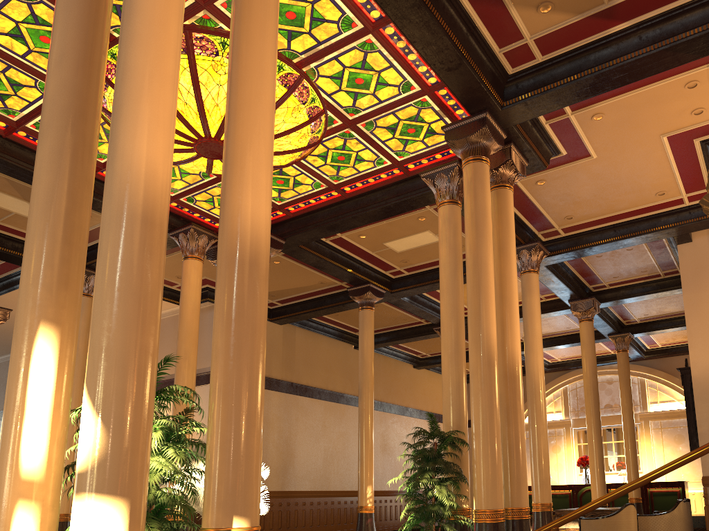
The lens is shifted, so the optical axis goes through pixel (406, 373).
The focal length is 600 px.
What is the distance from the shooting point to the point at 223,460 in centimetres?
370

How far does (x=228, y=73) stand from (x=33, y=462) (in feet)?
9.63

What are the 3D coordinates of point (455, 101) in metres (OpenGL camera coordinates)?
(0.66, 3.58, -7.93)

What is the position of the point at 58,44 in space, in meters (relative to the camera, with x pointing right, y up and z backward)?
(-2.32, 2.19, -4.01)

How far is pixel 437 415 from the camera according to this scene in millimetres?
24004

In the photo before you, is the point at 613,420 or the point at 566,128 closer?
the point at 566,128

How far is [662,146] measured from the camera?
29.9 ft

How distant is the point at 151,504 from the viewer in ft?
12.8

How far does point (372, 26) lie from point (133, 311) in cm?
499

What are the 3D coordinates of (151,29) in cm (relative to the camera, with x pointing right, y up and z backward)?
(-150, 202, -353)

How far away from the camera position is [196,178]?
381 inches

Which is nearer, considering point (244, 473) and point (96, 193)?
point (244, 473)

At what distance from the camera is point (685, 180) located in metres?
10.1

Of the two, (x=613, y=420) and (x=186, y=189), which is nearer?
(x=186, y=189)

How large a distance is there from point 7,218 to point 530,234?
383 inches

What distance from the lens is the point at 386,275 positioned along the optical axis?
1407cm

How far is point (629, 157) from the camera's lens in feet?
30.8

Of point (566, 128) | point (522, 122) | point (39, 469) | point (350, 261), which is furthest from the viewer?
point (350, 261)

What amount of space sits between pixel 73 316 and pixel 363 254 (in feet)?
31.0

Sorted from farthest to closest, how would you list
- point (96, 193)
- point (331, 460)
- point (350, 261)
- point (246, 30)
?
point (331, 460), point (350, 261), point (96, 193), point (246, 30)

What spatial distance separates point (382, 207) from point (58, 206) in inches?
271

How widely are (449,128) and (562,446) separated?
17.9m

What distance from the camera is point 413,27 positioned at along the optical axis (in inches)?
248
